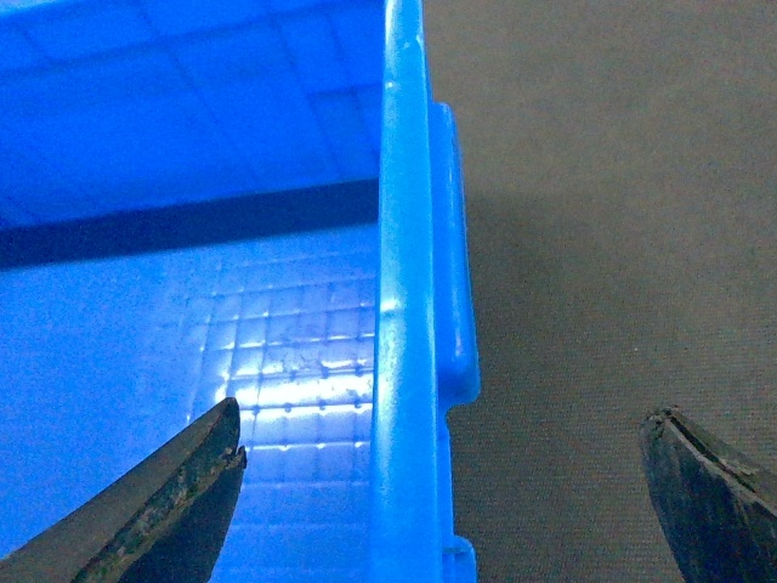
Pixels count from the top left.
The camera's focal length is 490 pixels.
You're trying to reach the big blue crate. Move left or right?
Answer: left
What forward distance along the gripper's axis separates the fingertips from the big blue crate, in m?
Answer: 0.28
